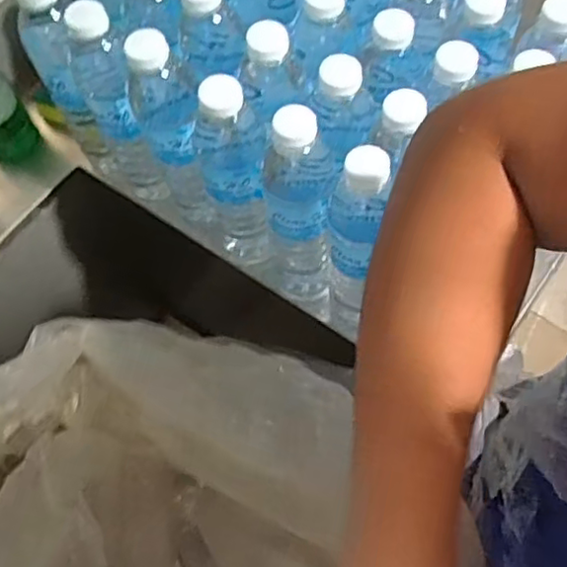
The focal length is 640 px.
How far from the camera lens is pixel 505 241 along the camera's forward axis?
0.280 metres

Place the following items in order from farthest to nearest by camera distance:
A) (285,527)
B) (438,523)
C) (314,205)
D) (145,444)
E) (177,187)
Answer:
(177,187) > (145,444) > (314,205) > (285,527) > (438,523)

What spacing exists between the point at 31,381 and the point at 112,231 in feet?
1.356

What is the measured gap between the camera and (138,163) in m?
0.655

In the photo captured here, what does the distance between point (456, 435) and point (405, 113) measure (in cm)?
26.9

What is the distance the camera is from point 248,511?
0.492 metres

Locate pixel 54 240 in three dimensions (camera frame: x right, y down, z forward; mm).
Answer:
(-248, -43, 742)

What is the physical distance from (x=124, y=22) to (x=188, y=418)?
35.1 centimetres

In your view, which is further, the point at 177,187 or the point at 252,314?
the point at 252,314

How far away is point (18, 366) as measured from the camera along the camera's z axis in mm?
575

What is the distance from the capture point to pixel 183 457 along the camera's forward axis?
531 mm

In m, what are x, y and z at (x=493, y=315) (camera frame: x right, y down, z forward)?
(0.094, 0.015, 0.280)

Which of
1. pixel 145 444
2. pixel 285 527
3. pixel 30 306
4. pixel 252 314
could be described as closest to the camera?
pixel 285 527

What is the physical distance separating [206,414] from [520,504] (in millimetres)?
261

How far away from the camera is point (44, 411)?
609mm

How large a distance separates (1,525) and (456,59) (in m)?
0.496

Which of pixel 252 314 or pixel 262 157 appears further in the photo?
pixel 252 314

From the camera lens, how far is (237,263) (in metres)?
0.653

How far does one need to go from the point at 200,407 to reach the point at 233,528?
0.101 meters

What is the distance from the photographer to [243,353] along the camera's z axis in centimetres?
51.6

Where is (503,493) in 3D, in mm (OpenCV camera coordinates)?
(142, 135, 392)

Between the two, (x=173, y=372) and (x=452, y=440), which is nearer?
(x=452, y=440)

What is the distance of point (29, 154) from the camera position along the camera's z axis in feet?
2.478
